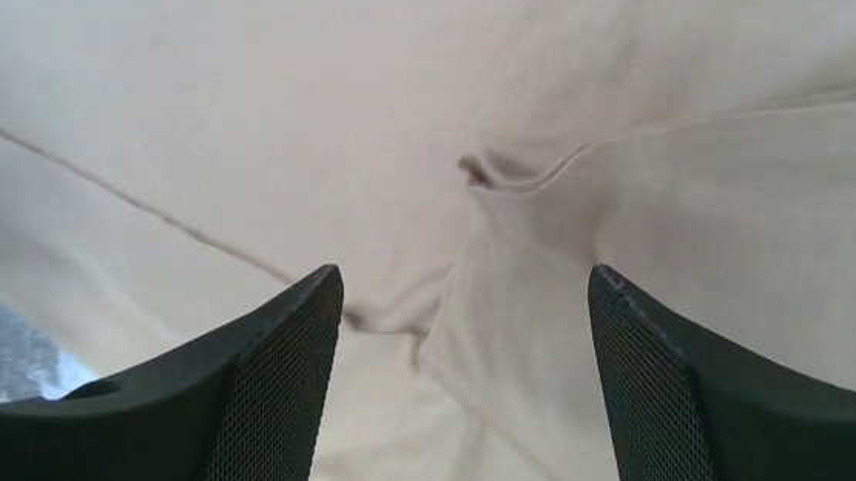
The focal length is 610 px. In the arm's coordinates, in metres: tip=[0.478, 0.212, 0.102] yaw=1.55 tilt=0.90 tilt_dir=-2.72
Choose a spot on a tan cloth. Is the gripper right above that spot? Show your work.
Tan cloth: pixel (261, 30)
Where the gripper would land: (575, 234)
Offset right in the image ≈ -0.153 m
Offset up in the image ≈ 0.086 m
Image right, in the arm's axes = (cos(yaw), sin(yaw)) = (cos(1.55), sin(1.55)) = (0.021, 1.000)
Image up, in the arm's axes = (-sin(yaw), cos(yaw)) = (-1.000, 0.021)
Move = offset right × image right + offset up × image up = -0.153 × (0.021, 1.000) + 0.086 × (-1.000, 0.021) = (-0.089, -0.151) m
New position = tip + move = (0.478, 0.212) + (-0.089, -0.151) = (0.389, 0.061) m
Distance to move = √((-0.089)² + (-0.151)²) = 0.175 m
Lined up (within 0.02 m)? 0.175 ≥ 0.02, so no
